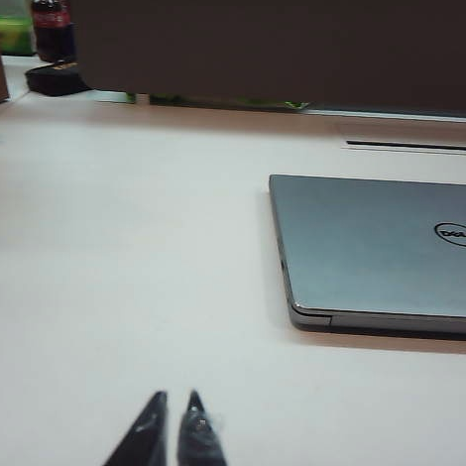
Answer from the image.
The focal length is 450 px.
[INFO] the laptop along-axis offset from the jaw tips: 25.3 cm
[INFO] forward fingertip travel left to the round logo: 29.5 cm
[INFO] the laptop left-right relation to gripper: right
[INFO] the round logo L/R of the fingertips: right
